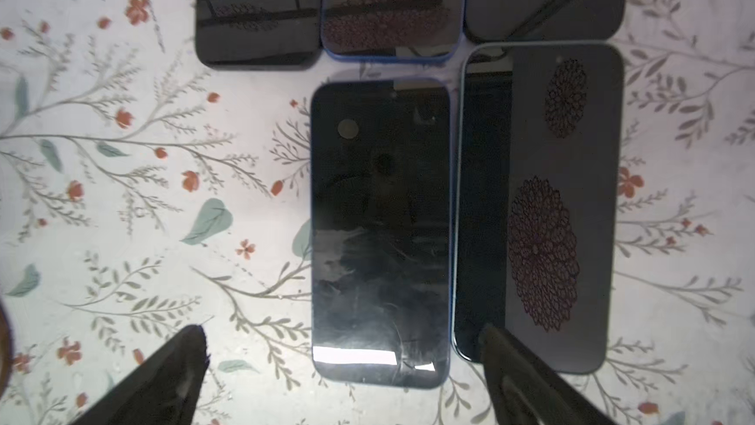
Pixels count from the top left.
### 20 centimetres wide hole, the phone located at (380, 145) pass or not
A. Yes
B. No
A.

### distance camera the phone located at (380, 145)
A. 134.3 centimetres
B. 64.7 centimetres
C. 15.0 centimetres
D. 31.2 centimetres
C.

